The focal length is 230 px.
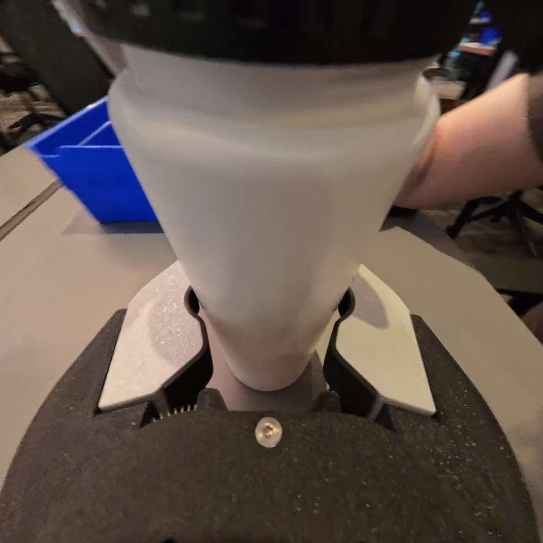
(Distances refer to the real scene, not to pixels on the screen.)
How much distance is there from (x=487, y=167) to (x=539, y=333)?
0.603 ft

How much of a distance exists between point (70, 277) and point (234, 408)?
0.229 meters

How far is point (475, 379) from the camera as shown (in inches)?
7.38

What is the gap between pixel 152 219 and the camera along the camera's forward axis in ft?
1.021

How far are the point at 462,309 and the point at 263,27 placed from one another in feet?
0.955

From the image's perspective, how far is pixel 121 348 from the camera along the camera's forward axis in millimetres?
71

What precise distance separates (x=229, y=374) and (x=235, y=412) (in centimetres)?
14.5

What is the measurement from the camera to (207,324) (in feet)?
0.699

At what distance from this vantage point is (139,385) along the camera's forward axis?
0.061 m

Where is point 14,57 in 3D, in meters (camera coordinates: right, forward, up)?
(-4.442, 3.933, 3.686)

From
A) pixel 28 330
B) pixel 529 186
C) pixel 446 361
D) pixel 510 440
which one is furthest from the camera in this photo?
pixel 529 186

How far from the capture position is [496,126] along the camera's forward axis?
0.221 metres

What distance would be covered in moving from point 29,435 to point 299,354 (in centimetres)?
9.5

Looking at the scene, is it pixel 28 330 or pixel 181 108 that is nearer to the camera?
pixel 181 108

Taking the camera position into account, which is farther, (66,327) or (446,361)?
(66,327)

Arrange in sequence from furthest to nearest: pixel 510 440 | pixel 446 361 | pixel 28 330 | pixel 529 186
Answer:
pixel 529 186 → pixel 28 330 → pixel 510 440 → pixel 446 361

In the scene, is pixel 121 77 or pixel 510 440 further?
pixel 510 440

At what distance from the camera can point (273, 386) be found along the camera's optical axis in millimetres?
149

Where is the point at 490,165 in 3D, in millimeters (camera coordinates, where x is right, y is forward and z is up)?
(226, 237, 110)

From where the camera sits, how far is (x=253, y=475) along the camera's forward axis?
4.3cm

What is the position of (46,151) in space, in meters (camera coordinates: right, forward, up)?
(-0.249, 0.252, 0.133)

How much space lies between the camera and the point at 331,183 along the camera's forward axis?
0.040 metres

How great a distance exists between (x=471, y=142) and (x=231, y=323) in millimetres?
310
